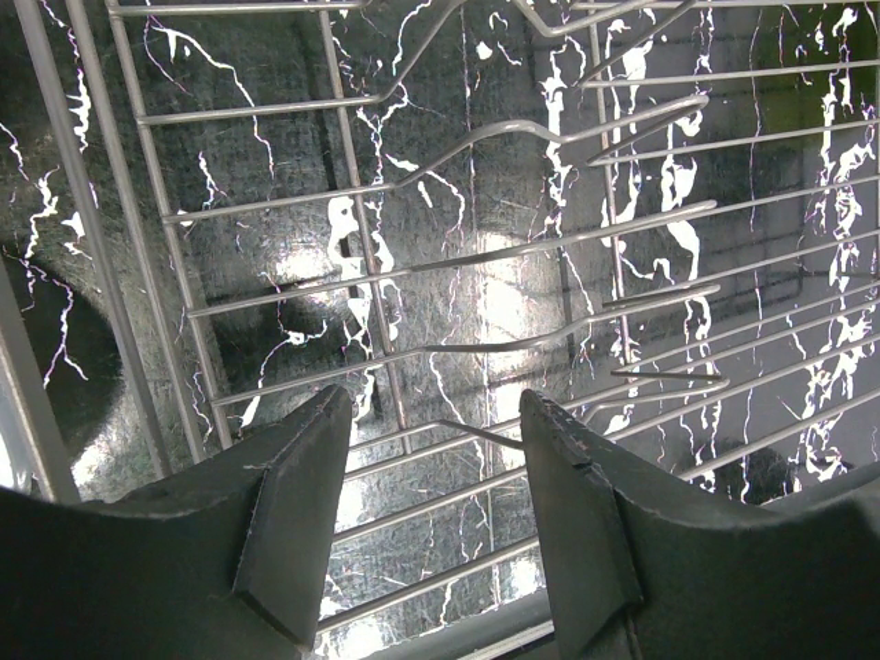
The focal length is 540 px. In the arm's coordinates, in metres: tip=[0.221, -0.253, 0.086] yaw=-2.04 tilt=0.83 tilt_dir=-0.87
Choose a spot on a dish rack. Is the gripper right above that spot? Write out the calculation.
Dish rack: pixel (707, 388)
Where the gripper would land: (363, 362)
Gap right in the image ≈ 0.195 m
Gap up in the image ≈ -0.024 m
Image right, in the arm's axes = (cos(yaw), sin(yaw)) = (cos(-2.04), sin(-2.04)) = (-0.452, -0.892)
Image up, in the arm's axes = (-sin(yaw), cos(yaw)) = (0.892, -0.452)
Move = gap right × image right + gap up × image up = 0.195 × (-0.452, -0.892) + (-0.024) × (0.892, -0.452) = (-0.110, -0.163) m
New position = tip + move = (0.221, -0.253) + (-0.110, -0.163) = (0.111, -0.416) m
Distance to move = √((-0.110)² + (-0.163)²) = 0.197 m
Lined up (within 0.02 m)? 0.197 ≥ 0.02, so no
